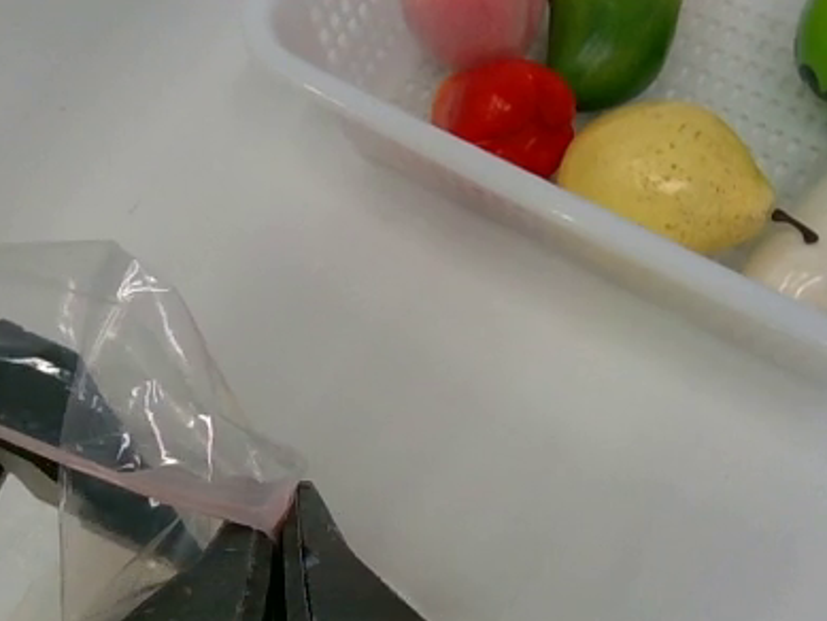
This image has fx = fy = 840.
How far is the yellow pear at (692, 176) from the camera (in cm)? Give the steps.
True span ≈ 8.4 cm
Opposite edges: (589, 126), (769, 214)
Span in pixels = √((769 − 589)² + (214 − 126)²) = 200 px
Depth = focal length × true span ÷ span in pixels = 840 × 8.4 ÷ 200 = 35.3 cm
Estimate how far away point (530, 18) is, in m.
0.408
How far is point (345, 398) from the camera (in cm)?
41.4
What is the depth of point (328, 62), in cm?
41.7
